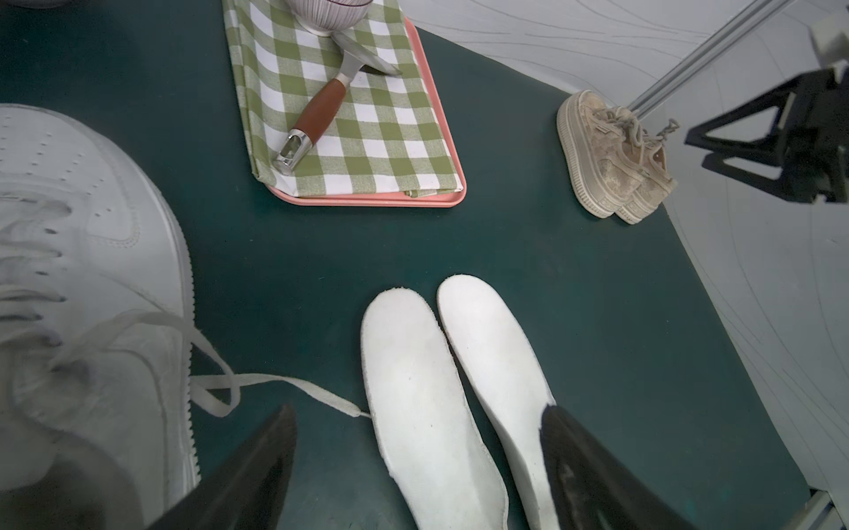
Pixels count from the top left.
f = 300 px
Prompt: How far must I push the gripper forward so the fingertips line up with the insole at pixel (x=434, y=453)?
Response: Approximately 2.8in

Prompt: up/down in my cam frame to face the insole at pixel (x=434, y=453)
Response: Down

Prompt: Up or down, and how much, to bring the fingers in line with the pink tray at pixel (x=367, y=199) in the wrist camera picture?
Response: 0.3in up

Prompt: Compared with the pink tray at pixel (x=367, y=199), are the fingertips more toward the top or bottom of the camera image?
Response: Bottom

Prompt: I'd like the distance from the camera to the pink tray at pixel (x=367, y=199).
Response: Approximately 11.2in

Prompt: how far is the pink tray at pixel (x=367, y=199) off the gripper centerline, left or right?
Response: 2.1in left

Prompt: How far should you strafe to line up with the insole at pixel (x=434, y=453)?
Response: 0.4in right

